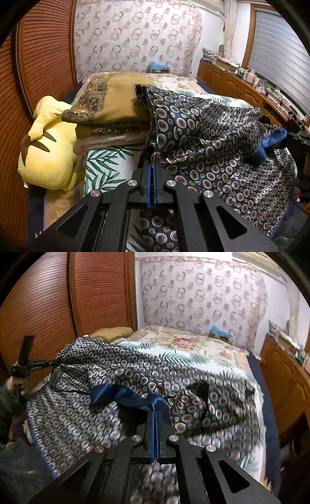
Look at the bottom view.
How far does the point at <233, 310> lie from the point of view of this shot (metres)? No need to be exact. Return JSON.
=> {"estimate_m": 1.32}
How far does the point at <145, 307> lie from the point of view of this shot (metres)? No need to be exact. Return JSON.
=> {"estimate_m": 2.01}
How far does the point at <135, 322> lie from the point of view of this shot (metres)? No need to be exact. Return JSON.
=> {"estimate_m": 1.33}
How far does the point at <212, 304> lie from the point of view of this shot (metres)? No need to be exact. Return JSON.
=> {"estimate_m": 1.45}
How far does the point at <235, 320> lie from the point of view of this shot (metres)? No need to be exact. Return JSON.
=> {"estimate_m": 1.41}
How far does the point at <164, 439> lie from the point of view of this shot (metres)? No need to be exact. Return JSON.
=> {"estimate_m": 0.08}
